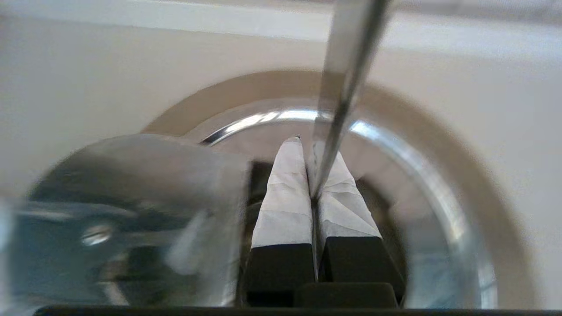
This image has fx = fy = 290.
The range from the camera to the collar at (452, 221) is 0.226 m.
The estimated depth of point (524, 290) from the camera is 0.204 m.
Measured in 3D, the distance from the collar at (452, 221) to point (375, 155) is 0.079 m.
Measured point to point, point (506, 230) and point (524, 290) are 0.043 m apart.
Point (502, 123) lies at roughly 0.256 m from the camera.
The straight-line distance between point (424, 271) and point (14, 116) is 0.356 m.
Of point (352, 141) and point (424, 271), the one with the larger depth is point (352, 141).
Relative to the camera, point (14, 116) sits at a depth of 0.240 m.
